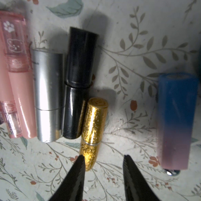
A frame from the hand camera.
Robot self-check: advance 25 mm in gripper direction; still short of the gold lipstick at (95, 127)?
No
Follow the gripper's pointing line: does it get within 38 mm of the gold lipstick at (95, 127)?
Yes
